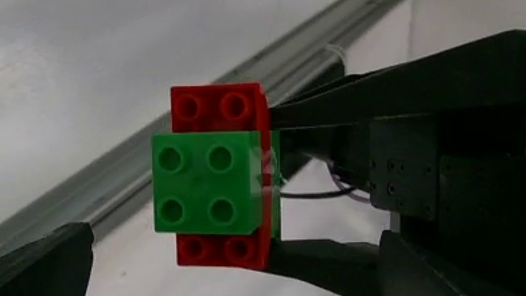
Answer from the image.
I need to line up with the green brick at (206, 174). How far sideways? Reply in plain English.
0.8 cm left or so.
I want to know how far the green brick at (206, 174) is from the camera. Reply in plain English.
Its depth is about 16.3 cm.
